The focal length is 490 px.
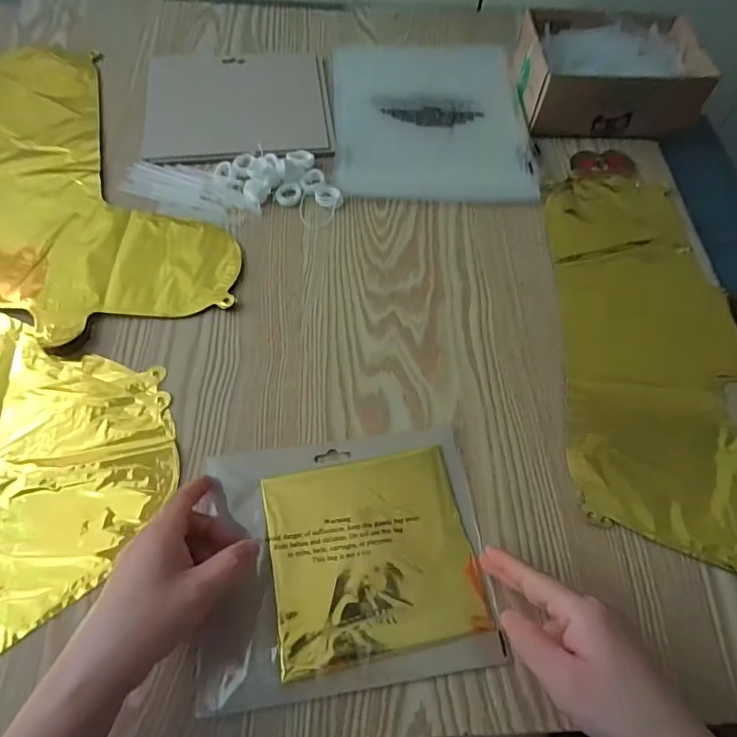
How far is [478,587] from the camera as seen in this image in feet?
1.122

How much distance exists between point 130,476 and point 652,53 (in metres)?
0.681

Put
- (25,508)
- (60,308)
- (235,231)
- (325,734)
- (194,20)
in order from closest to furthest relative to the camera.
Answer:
(325,734) < (25,508) < (60,308) < (235,231) < (194,20)

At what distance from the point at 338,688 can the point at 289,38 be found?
0.715 meters

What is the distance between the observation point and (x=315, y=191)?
0.504 m

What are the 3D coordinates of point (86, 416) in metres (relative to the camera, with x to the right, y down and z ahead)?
(-0.222, 0.038, 0.388)

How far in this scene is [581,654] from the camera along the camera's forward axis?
0.267m

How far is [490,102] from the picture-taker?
1.874 feet

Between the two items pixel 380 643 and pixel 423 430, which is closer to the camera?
pixel 380 643

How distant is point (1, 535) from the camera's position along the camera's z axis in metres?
0.345

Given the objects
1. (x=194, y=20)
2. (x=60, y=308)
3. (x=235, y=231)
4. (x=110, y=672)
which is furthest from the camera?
(x=194, y=20)

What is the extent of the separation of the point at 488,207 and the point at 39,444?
458 mm

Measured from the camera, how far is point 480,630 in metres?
0.330

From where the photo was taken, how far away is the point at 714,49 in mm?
858

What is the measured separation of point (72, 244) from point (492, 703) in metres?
0.510

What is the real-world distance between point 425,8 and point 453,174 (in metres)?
0.338

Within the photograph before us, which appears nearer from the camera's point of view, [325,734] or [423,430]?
[325,734]

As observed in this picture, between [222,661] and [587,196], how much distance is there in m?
0.533

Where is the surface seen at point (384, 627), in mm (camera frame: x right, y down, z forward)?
(11, 172, 327)

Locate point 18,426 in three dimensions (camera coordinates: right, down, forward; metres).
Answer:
(-0.269, 0.045, 0.380)

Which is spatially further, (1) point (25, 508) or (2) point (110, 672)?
(1) point (25, 508)

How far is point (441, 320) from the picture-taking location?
0.447m

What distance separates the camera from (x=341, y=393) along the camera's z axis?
0.408 metres
